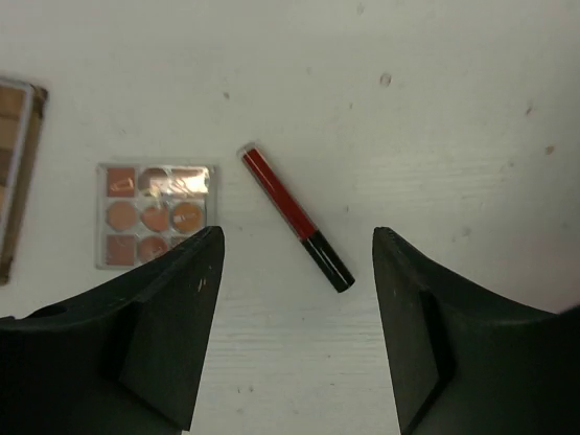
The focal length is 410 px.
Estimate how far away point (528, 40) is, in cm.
24.3
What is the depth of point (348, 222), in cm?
24.9
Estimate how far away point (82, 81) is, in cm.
25.5
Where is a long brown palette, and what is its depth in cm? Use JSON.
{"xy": [1, 179], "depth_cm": 25.0}
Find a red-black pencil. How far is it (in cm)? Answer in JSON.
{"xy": [294, 216], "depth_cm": 24.4}
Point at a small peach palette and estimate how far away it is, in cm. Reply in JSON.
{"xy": [158, 216], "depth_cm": 25.2}
